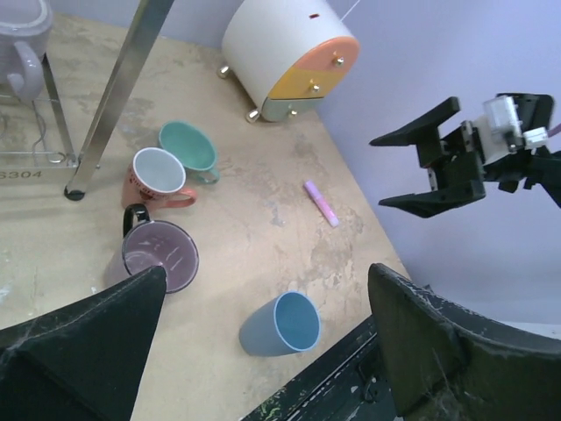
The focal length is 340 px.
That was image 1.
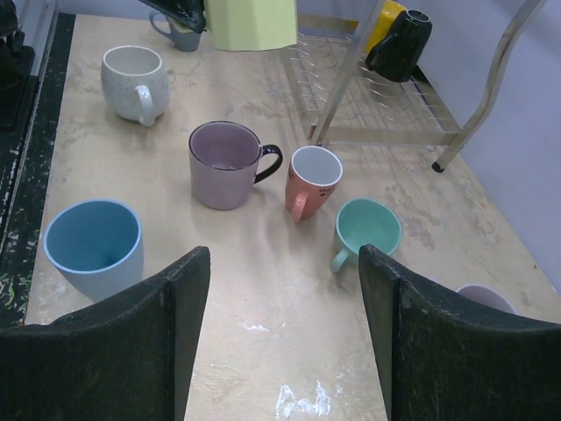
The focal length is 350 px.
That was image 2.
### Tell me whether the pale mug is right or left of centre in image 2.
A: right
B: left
B: left

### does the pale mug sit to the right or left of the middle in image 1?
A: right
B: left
B: left

